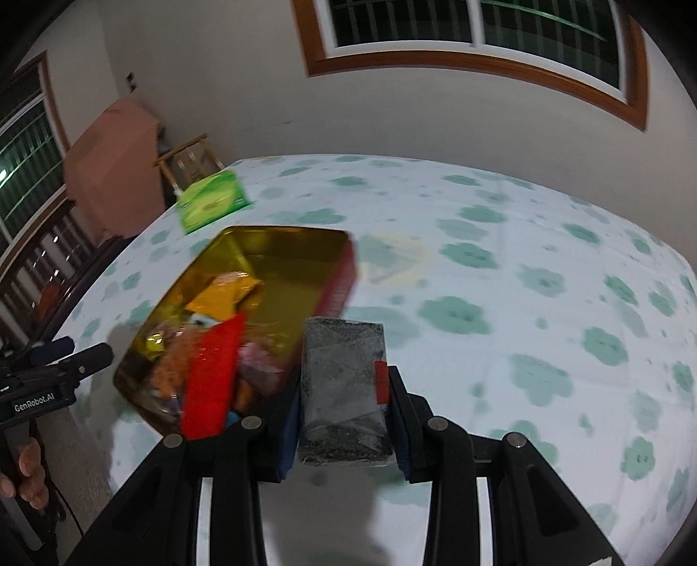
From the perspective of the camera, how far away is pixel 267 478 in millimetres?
63

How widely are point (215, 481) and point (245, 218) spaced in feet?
1.420

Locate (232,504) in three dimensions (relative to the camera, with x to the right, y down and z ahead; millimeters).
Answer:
(-25, 46, 43)

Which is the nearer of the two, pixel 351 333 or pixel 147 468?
pixel 147 468

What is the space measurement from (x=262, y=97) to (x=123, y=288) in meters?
1.301

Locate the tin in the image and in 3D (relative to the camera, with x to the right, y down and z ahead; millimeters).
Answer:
(279, 261), at (-77, -48, 318)

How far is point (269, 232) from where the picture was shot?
0.293m

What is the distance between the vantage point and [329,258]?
29.6 cm

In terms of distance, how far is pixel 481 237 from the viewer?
0.984 ft

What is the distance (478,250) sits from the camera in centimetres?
28.5

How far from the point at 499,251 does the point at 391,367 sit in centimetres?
25.4

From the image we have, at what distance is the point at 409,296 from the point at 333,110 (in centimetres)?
118.6

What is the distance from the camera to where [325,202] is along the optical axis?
0.406m

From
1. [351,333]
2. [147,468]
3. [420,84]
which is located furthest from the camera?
[420,84]

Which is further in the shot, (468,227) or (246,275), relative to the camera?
(468,227)

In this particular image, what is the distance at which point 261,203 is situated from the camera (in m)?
0.446

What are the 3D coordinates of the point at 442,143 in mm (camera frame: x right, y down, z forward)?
(422, -667, 934)

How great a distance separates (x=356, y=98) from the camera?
942mm
